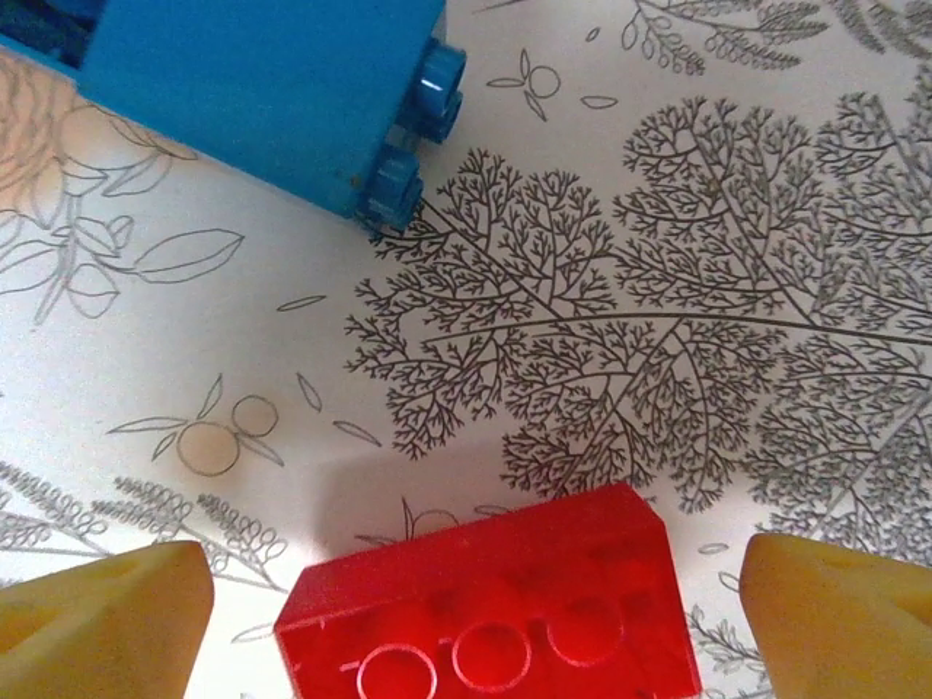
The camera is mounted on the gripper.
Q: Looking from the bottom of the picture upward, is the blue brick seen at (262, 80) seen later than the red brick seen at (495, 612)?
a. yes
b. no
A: a
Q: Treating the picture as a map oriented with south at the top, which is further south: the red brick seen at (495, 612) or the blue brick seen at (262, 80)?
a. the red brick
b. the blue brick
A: b
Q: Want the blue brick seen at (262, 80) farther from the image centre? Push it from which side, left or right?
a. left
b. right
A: b
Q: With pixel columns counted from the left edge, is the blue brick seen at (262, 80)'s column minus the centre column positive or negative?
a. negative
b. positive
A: a
